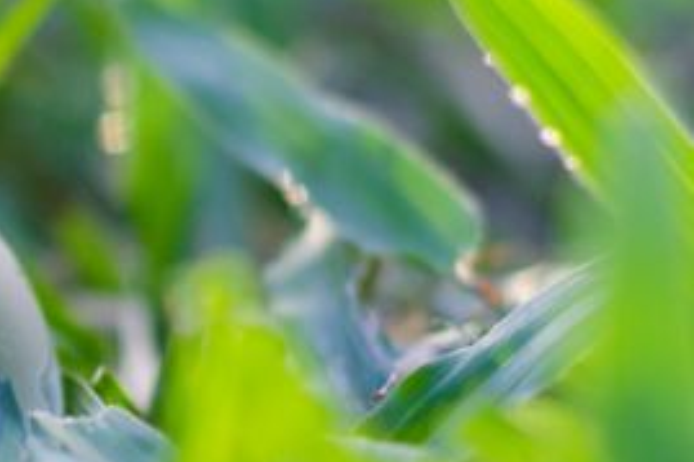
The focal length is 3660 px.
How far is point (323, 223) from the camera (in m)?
0.372
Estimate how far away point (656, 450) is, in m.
0.219
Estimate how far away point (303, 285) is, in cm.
36.5
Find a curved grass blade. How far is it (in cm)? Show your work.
Pixel: (310, 143)
Endpoints: (127, 19), (470, 251)
Span in the image = √((470 − 127)² + (251 − 19)²) = 414 px
True span ≈ 4.3 cm
Distance = focal length × true span / span in the image = 3660 × 4.3 / 414 = 38.0 cm
